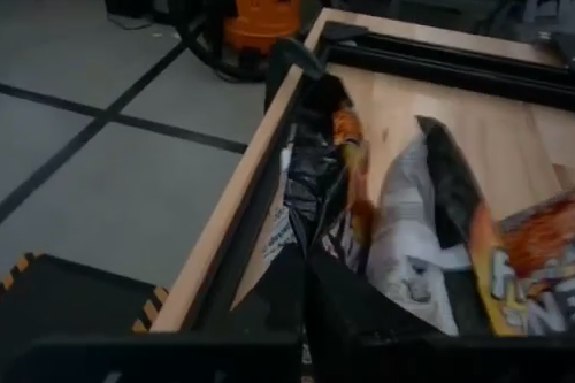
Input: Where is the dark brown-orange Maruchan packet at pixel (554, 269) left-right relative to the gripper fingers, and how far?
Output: From here, 108mm to the right.
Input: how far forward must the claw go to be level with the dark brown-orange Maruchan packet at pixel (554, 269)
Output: Approx. 40mm.
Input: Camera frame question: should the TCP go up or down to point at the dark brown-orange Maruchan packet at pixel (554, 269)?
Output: I'd say down.
